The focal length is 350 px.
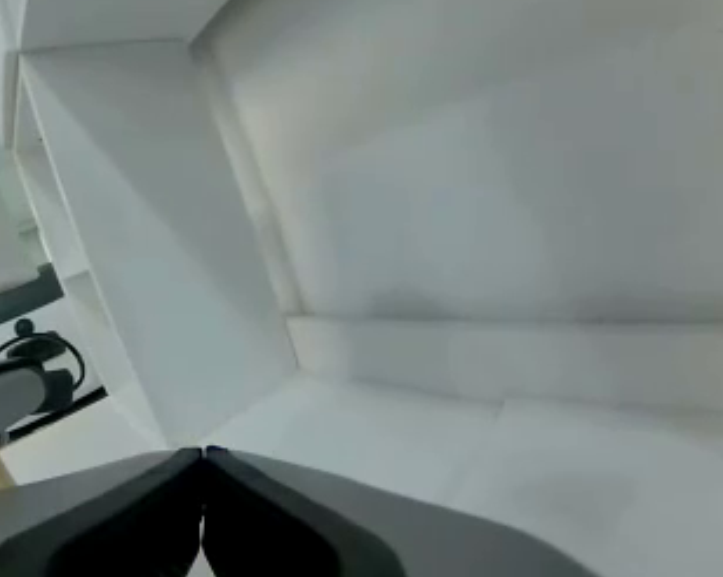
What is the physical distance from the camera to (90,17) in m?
0.230

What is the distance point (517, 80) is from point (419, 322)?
246mm

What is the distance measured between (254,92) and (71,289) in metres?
0.441

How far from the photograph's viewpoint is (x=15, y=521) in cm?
4.1

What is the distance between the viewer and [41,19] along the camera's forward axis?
187mm

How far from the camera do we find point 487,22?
0.849ft

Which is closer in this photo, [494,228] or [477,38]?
[477,38]

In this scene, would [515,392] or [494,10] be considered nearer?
[494,10]

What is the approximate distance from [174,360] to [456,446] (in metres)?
0.299

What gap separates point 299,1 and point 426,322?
1.216 ft

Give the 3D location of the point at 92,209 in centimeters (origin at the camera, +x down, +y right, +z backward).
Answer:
(-8.1, -26.5, -28.2)

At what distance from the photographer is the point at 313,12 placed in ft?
1.055

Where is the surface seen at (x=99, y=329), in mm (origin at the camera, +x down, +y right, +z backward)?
(81, -439, -495)

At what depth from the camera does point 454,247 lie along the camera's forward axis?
361mm

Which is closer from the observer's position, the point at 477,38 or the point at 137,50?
the point at 477,38

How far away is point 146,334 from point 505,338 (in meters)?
0.359

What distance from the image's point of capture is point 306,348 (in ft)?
1.647

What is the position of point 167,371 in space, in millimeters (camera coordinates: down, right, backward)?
(98, -207, -350)

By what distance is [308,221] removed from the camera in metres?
0.450

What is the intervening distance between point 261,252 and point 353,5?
31.2 cm

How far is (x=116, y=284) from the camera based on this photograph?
0.995 ft
